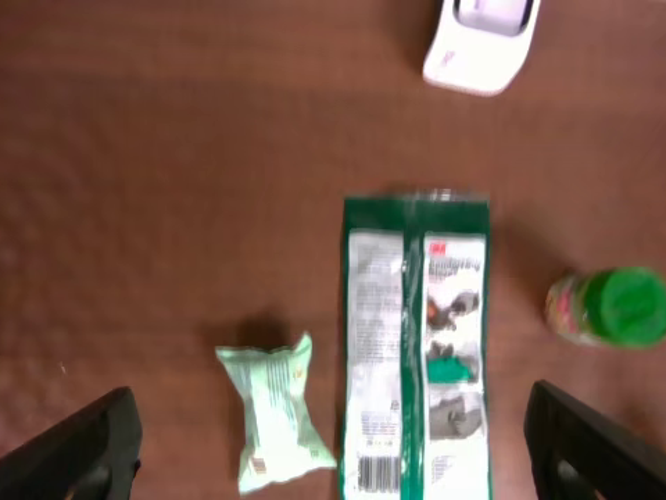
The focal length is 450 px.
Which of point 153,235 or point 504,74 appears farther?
point 504,74

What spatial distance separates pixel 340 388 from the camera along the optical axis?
0.41 metres

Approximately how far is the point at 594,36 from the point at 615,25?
0.03 m

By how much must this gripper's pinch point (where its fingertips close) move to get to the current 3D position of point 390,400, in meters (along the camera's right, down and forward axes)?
(0.052, 0.102, 0.311)

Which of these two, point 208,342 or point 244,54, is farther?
point 244,54

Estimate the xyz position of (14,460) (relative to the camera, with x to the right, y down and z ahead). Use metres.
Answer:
(-0.046, 0.030, 0.065)

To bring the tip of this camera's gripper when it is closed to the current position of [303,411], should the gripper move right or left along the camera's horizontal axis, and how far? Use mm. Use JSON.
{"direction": "left", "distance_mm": 25}

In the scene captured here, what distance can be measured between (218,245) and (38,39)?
262 mm

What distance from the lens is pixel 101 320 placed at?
394 mm

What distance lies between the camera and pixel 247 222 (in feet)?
1.39

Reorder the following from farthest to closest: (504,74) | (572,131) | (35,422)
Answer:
(572,131) > (504,74) > (35,422)

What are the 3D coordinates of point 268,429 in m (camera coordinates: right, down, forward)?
(-0.051, 0.144, 0.359)

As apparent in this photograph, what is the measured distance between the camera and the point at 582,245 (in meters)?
0.46

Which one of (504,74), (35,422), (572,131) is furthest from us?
(572,131)

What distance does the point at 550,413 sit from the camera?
8.5cm

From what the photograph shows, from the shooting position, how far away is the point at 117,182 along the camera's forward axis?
0.41 m

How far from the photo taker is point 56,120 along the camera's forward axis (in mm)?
416

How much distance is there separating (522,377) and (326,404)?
192 mm

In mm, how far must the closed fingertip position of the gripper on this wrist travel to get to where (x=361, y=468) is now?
346

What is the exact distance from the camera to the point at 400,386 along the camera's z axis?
40.8cm

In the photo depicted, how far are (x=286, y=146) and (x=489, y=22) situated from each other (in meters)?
0.22

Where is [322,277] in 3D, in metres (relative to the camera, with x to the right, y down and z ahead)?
(-0.010, 0.025, 0.425)

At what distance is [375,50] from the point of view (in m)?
0.47

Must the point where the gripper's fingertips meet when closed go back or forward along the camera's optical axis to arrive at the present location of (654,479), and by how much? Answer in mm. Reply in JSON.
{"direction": "back", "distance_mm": 34}

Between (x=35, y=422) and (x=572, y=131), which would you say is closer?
(x=35, y=422)

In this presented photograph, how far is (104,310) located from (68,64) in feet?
0.78

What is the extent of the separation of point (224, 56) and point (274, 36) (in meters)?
0.06
